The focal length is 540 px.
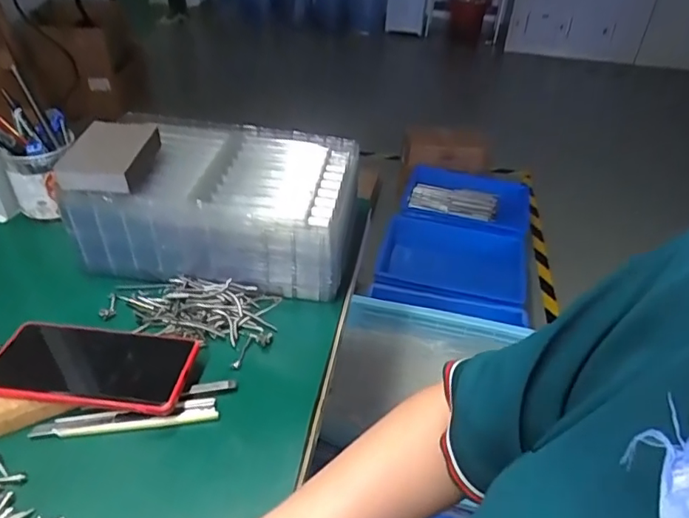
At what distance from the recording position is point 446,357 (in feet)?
2.819

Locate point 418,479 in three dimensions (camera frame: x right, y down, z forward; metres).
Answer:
(0.049, 0.144, 0.355)

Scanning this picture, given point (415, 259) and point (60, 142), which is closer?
point (60, 142)

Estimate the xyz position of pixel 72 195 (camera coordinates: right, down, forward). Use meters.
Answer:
(-0.254, -0.059, 0.506)

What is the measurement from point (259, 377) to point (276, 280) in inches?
4.21

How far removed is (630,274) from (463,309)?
1108mm

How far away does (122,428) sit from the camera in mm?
433

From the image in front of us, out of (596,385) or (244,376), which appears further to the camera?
(244,376)

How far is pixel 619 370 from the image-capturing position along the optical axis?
8.99 inches

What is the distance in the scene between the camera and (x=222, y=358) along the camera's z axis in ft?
1.616

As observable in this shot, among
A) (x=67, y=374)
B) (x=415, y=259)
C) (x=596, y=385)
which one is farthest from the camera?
(x=415, y=259)

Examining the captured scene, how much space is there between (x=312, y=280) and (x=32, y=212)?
1.126ft

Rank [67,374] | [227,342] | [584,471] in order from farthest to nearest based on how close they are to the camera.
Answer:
[67,374], [227,342], [584,471]

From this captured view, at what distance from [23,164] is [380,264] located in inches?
43.97

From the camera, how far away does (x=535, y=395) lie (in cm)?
28.6

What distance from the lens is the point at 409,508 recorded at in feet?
1.155

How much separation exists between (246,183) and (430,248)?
1.121 metres

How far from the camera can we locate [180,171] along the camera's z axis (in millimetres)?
544

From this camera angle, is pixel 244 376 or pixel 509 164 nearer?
pixel 244 376

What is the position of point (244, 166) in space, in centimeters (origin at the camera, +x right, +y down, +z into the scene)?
(-10.3, -9.6, 55.9)

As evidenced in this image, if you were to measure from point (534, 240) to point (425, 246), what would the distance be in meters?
0.570

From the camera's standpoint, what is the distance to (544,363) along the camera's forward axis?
28.5cm

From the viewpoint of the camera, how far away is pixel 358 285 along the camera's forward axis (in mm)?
1713
